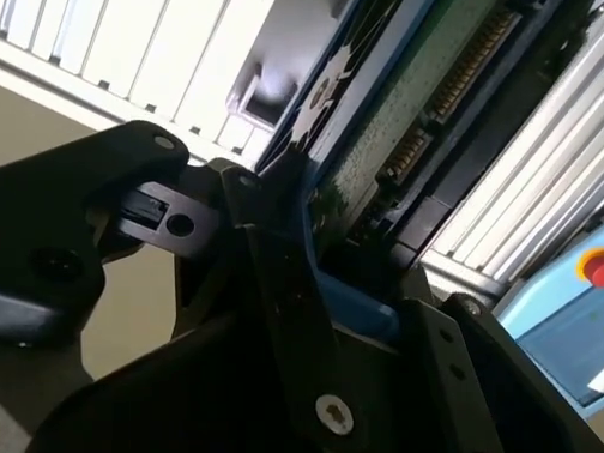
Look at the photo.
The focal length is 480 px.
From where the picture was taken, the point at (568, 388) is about 54 cm away.
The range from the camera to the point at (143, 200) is 11 cm.
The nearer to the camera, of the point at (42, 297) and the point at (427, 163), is the point at (42, 297).
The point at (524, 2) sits 10 cm from the camera.
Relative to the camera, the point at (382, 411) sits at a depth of 9 cm.
